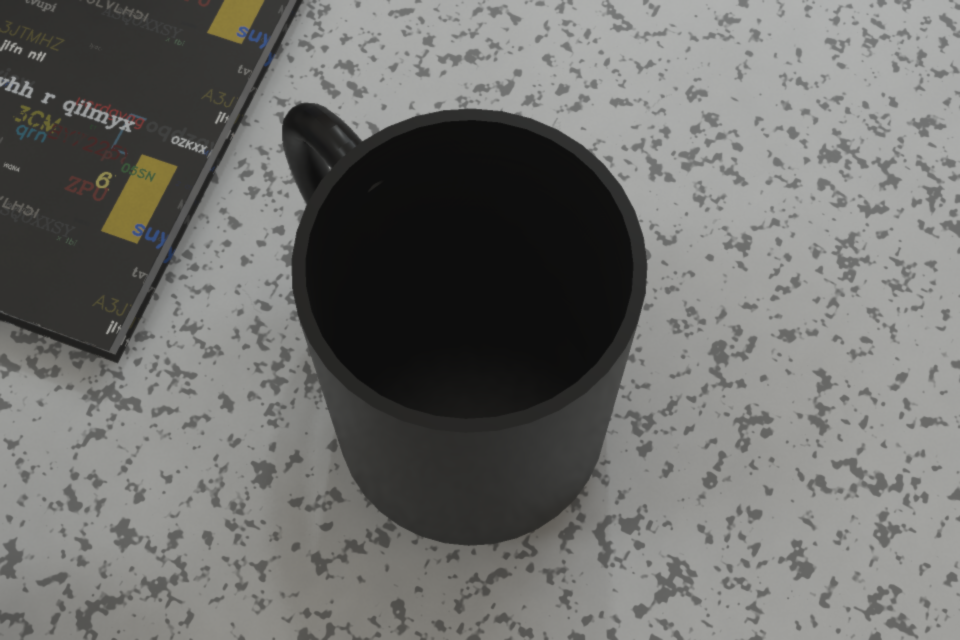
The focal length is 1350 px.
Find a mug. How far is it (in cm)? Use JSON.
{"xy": [464, 311], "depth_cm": 39.3}
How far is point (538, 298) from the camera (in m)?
0.385
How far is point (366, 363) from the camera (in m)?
0.387
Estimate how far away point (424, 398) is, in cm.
38.3
